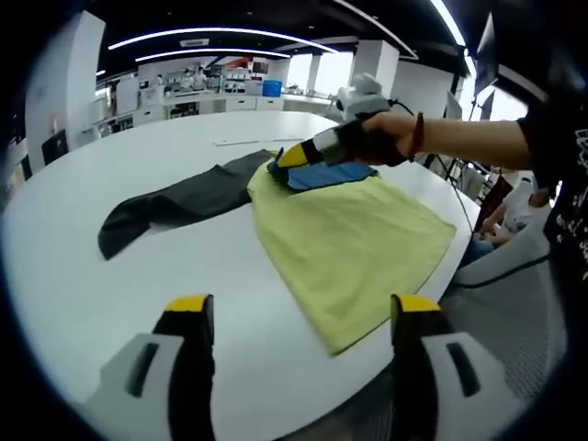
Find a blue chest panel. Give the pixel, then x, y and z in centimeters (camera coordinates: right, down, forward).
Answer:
(326, 175), at (5.3, -9.4, 40.3)

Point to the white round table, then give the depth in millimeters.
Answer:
(138,266), 168 millimeters

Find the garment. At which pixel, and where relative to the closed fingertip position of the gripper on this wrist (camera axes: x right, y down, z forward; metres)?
[344, 234], offset (0.064, -0.029, 0.147)

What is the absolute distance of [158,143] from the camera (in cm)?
47.7

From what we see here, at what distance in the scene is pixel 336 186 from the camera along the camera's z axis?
0.38 m

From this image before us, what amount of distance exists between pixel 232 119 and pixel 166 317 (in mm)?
884

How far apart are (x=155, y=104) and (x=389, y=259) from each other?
249.5cm

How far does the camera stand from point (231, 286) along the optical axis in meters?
0.18

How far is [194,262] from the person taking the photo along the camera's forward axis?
0.643 ft

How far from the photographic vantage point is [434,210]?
390 millimetres

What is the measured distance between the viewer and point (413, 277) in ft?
0.73

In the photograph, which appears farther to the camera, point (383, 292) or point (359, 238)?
point (359, 238)

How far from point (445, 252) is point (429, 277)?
0.293 feet

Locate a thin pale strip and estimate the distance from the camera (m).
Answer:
[246, 141], 0.533 m

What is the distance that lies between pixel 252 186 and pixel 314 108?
299.2 centimetres

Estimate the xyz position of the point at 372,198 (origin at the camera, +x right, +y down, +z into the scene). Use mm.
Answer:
(142, -41, 370)

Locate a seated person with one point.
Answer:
[501, 216]

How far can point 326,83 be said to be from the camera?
450.2 cm

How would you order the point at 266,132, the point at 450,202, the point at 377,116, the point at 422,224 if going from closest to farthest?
1. the point at 377,116
2. the point at 422,224
3. the point at 450,202
4. the point at 266,132

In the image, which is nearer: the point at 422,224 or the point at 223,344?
the point at 223,344

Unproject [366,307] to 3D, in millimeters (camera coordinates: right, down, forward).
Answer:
(68, 92, 183)

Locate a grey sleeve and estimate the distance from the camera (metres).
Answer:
(175,207), 0.225 metres

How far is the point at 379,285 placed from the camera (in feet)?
0.68
